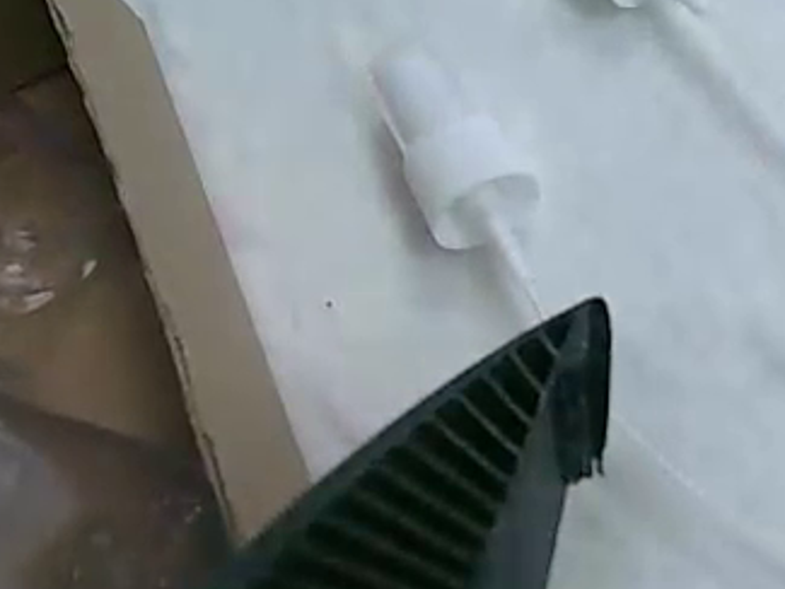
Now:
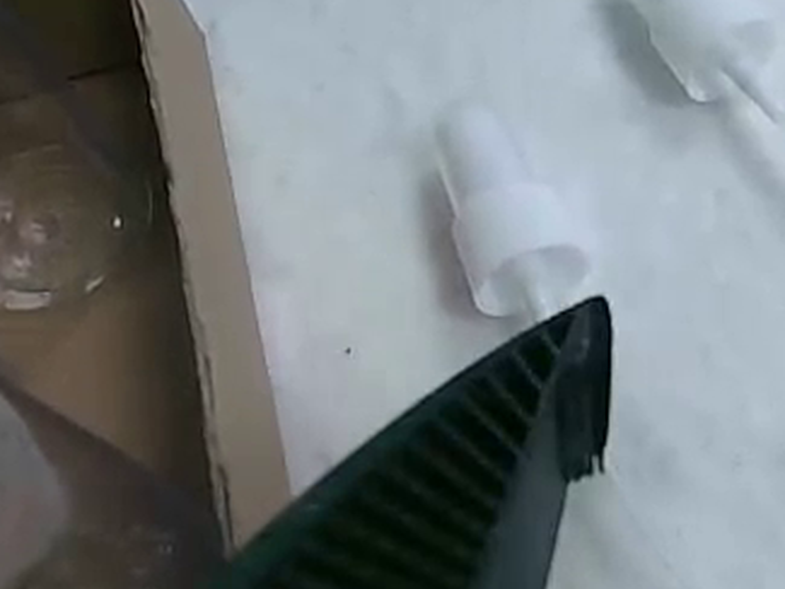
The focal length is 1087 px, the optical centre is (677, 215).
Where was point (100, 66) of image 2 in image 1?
[40, 73]
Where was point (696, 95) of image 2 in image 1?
[622, 2]
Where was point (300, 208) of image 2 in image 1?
[261, 176]
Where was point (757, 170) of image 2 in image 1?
[692, 67]
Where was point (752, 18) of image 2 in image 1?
out of view
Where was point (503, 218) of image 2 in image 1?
[446, 158]
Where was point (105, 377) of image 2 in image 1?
[107, 365]
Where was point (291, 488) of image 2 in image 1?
[295, 440]
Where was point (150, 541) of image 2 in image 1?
[175, 508]
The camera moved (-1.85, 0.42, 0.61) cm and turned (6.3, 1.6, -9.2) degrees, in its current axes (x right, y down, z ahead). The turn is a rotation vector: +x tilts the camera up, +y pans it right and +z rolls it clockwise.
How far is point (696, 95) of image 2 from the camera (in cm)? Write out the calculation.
In image 1: (622, 2)
Lens distortion: small
Corrected for the turn = (622, 2) rotated by (-6.3, -1.6, 9.2) degrees = (618, 115)
Disparity in x = 618 - 696 = -78 px
Pixels from centre = 618 - 677 = -59 px
Depth = (focal length * move right - pixels from centre * move ahead) / disparity = (1087 * (-1.85) - (-59) * 0.61) / (-78) = (-2010.95 - (-35.99)) / (-78) = -1974.96 / (-78) = 25.3 cm
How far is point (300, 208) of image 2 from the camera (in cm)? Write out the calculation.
In image 1: (261, 176)
Lens distortion: small
Corrected for the turn = (261, 176) rotated by (-6.3, -1.6, 9.2) degrees = (229, 226)
Disparity in x = 229 - 300 = -71 px
Pixels from centre = 229 - 677 = -448 px
Depth = (focal length * move right - pixels from centre * move ahead) / disparity = (1087 * (-1.85) - (-448) * 0.61) / (-71) = (-2010.95 - (-273.28)) / (-71) = -1737.67 / (-71) = 24.5 cm
